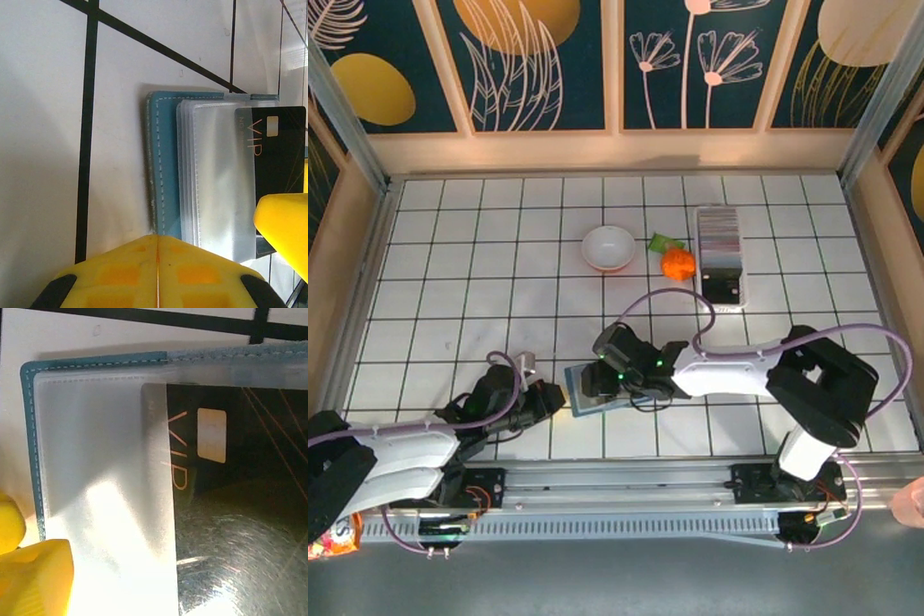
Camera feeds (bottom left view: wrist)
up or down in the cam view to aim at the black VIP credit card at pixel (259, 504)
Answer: Up.
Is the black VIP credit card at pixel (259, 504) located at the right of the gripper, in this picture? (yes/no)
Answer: yes
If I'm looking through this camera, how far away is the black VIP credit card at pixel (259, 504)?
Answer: Close to 73 mm.
